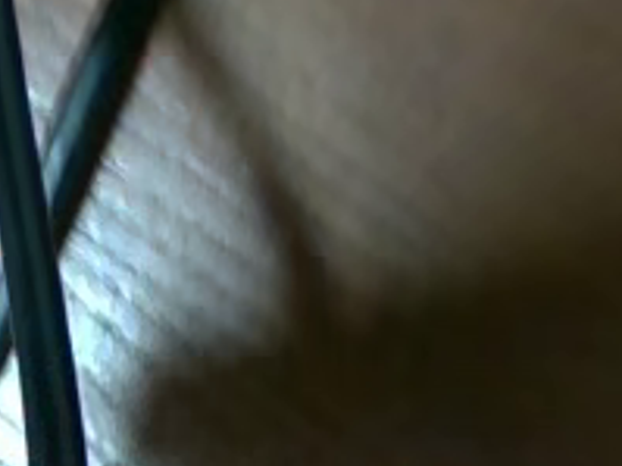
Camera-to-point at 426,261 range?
About 10.3 centimeters.

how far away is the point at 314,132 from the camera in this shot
About 10.2 centimeters.

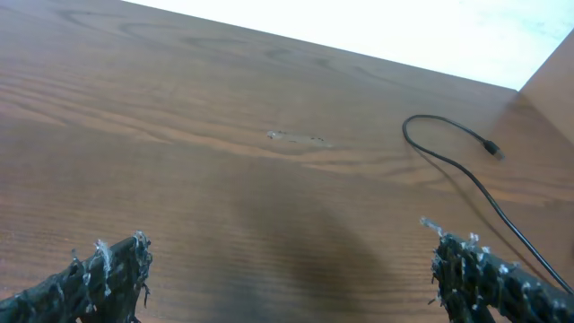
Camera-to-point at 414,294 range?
About 24.8 centimeters.

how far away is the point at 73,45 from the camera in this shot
About 39.3 centimeters.

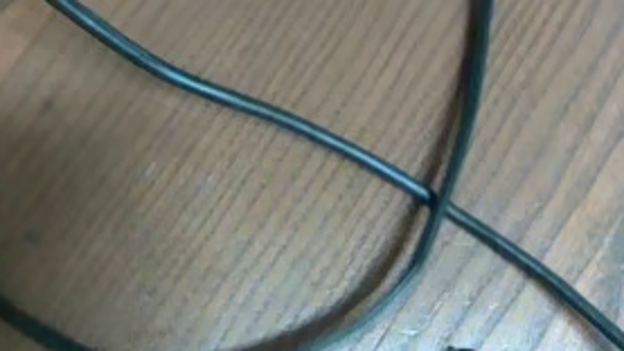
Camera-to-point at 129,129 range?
About 21.3 centimeters.

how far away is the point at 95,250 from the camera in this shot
About 20.4 centimeters.

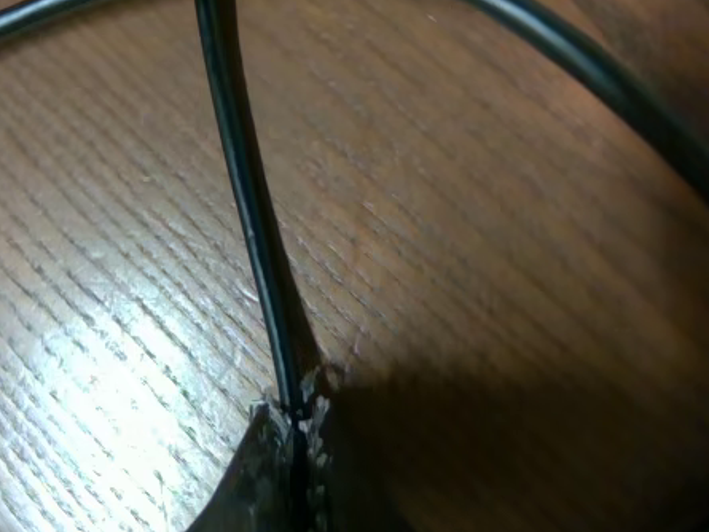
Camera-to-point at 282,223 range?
About 9.8 centimeters.

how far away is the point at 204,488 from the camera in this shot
About 9.8 centimeters.

